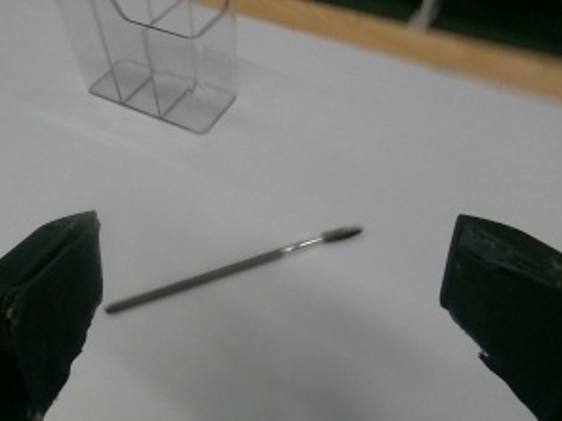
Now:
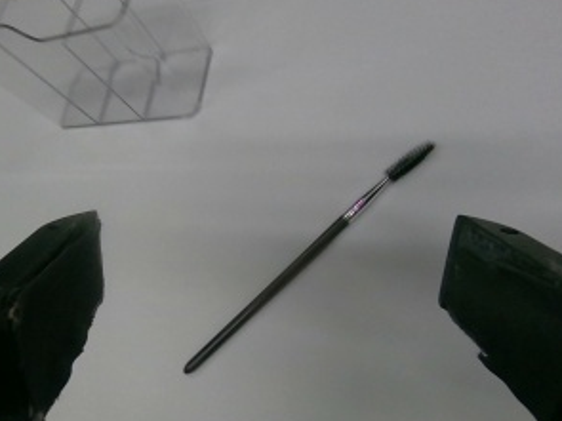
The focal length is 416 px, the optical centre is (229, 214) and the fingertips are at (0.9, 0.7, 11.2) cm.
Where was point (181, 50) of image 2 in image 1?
[214, 87]
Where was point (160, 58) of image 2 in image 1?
[194, 84]
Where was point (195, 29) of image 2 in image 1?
[232, 78]
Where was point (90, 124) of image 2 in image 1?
[114, 100]
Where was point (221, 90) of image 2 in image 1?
[231, 127]
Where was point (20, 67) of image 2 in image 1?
[94, 29]
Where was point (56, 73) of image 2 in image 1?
[119, 48]
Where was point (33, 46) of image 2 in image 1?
[117, 21]
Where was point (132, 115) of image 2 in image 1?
[154, 110]
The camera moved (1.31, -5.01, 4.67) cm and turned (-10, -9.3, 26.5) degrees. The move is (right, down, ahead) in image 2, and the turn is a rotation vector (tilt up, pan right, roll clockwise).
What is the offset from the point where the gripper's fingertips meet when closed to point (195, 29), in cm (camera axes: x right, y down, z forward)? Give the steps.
In image 1: (232, 78)
Lens distortion: small
Corrected for the turn = (232, 78) rotated by (10, 9.3, -26.5) degrees = (217, -8)
Disparity in y = -8 - 29 = -37 px
Pixels from centre = -8 - 214 = -222 px
Depth = (focal length * move down - pixels from centre * move ahead) / disparity = (416 * (-5.01) - (-222) * 4.67) / (-37) = (-2084.16 - (-1036.74)) / (-37) = -1047.42 / (-37) = 28.3 cm
Right of the camera = (x - centre x) * depth / focal length = (195 - 229) * 28.3 / 416 = -2.3 cm
Down from the camera = (y - centre y) * depth / focal length = (29 - 214) * 28.3 / 416 = -12.6 cm
From the fingertips = (right, down, depth) - fingertips = (-2.3, -12.6, 28.3) - (0.9, 0.7, 11.2) = (-3.2, -13.3, 17.1) cm
Between the fingers? no
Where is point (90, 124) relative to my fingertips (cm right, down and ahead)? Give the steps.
In image 1: (114, 100)
Lens distortion: small
Corrected for the turn = (114, 100) rotated by (10, 9.3, -26.5) degrees = (123, 77)
Disparity in y = 77 - 124 = -47 px
Pixels from centre = 77 - 214 = -137 px
Depth = (focal length * move down - pixels from centre * move ahead) / disparity = (416 * (-5.01) - (-137) * 4.67) / (-47) = (-2084.16 - (-639.79)) / (-47) = -1444.37 / (-47) = 30.7 cm
Right of the camera = (x - centre x) * depth / focal length = (90 - 229) * 30.7 / 416 = -10.3 cm
Down from the camera = (y - centre y) * depth / focal length = (124 - 214) * 30.7 / 416 = -6.6 cm
From the fingertips = (right, down, depth) - fingertips = (-10.3, -6.6, 30.7) - (0.9, 0.7, 11.2) = (-11.2, -7.3, 19.5) cm
Between the fingers? no
